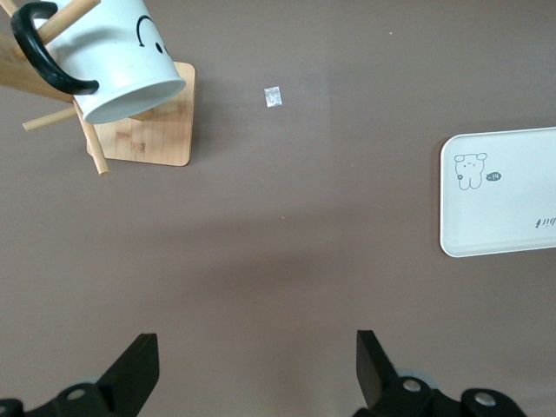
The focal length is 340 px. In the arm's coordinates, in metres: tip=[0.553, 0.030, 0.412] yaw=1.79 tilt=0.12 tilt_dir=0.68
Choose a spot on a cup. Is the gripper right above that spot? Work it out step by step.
Cup: pixel (110, 60)
Spot straight below the gripper: (261, 200)
Offset right in the image ≈ -0.111 m
Offset up in the image ≈ 0.161 m
Image right, in the arm's axes = (cos(yaw), sin(yaw)) = (cos(1.79), sin(1.79)) = (-0.217, 0.976)
Image up, in the arm's axes = (-sin(yaw), cos(yaw)) = (-0.976, -0.217)
Move = offset right * image right + offset up * image up = -0.111 * (-0.217, 0.976) + 0.161 * (-0.976, -0.217) = (-0.133, -0.143) m
Target = tip + move = (0.553, 0.030) + (-0.133, -0.143) = (0.420, -0.113) m
Length of the move = sqrt((-0.133)^2 + (-0.143)^2) = 0.195 m
Lined up (within 0.02 m)? 0.195 >= 0.02, so no
